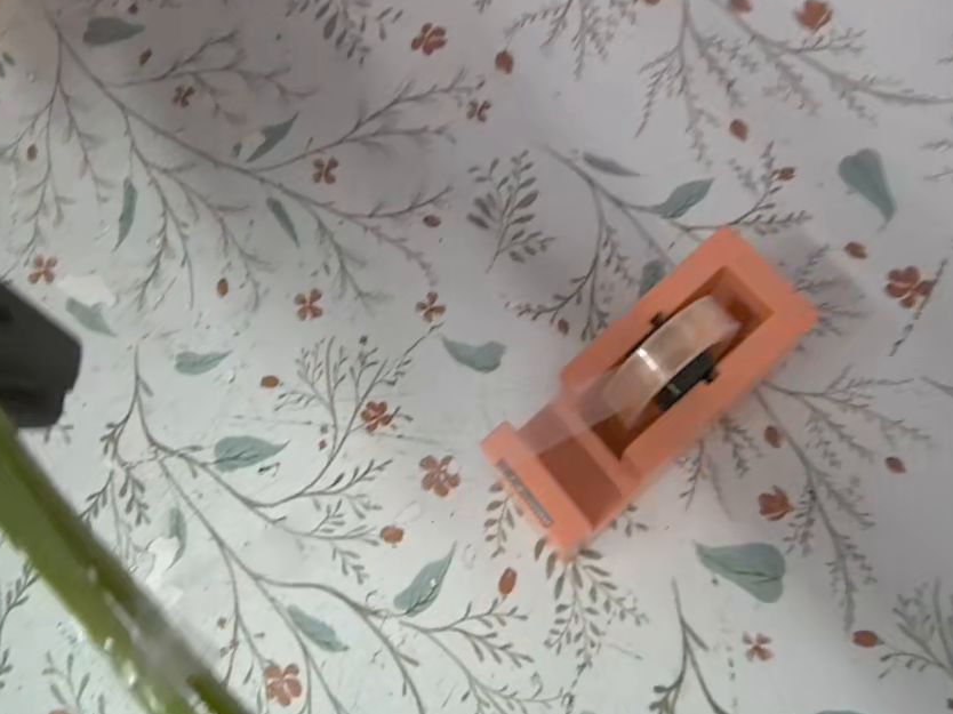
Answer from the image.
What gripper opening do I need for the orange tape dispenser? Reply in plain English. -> I'd put it at 45 millimetres.
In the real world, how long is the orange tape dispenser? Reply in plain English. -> around 113 millimetres
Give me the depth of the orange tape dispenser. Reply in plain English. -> Somewhere near 241 millimetres.
